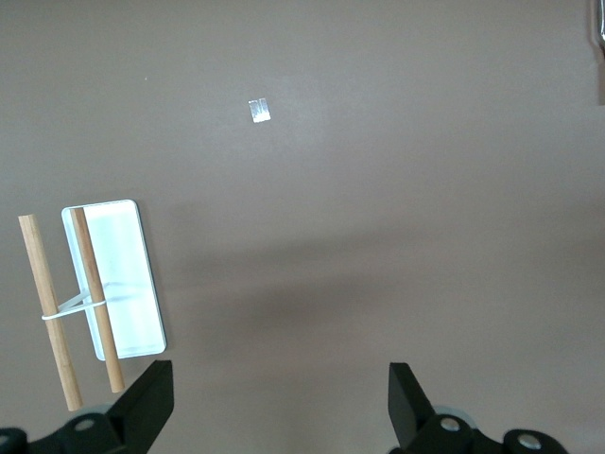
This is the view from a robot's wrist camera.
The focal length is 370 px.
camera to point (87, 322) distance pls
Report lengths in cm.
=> 56.3 centimetres.
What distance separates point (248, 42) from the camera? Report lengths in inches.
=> 19.9 inches.
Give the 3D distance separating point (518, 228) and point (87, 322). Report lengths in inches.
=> 26.9 inches.
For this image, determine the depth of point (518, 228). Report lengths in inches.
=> 22.1 inches.
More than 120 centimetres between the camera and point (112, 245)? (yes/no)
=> No.
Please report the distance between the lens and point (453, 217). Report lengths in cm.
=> 55.6 centimetres.
